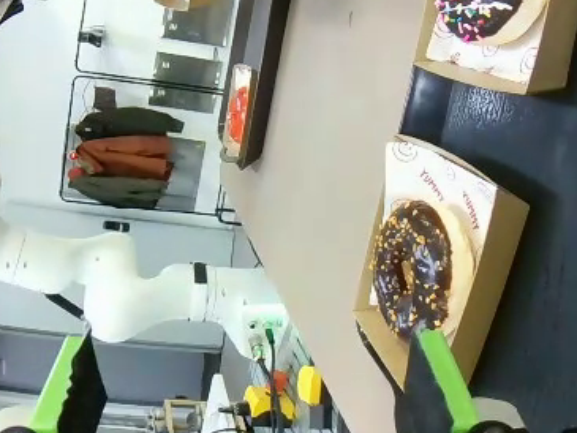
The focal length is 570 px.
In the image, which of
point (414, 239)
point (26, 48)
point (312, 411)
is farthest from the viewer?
point (26, 48)

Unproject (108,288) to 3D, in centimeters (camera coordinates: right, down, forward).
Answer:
(-32.3, 13.3, 99.5)

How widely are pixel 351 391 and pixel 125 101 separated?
3.717 meters

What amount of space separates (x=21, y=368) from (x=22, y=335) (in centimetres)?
33.0

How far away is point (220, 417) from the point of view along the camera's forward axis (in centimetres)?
128.9

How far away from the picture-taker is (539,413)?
27.4 centimetres

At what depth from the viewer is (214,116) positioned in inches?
160.45

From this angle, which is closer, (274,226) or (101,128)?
(274,226)

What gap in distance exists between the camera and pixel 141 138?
12.854ft

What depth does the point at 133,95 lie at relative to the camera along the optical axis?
3871mm

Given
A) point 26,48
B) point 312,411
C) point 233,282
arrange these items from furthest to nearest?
point 26,48, point 233,282, point 312,411

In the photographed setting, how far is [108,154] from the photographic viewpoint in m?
3.900

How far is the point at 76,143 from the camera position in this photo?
390.4 centimetres

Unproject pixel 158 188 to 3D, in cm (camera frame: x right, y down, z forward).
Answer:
(-94.4, -19.9, 411.1)

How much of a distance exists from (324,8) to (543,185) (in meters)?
0.457

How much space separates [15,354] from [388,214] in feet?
15.906

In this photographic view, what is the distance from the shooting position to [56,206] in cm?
408.0

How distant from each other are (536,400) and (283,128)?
0.575m

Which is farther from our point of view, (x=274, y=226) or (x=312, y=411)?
(x=312, y=411)

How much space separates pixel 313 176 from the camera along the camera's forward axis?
661 millimetres

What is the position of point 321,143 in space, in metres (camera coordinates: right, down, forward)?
(0.038, -0.083, 0.650)

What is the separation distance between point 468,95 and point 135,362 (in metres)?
4.781

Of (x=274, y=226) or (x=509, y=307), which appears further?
(x=274, y=226)
